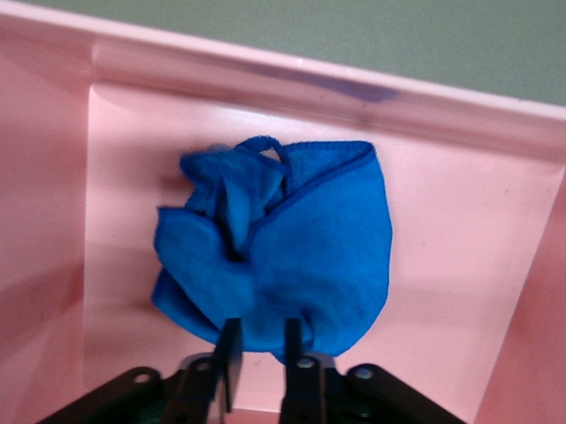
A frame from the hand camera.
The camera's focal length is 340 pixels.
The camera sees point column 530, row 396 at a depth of 8.9 in.
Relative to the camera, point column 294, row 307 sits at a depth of 7.5 in.
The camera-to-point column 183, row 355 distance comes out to 9.5 in.
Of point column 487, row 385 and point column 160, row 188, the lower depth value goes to point column 160, row 188.
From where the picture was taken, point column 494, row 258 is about 9.2 in away.
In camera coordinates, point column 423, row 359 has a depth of 9.9 in.
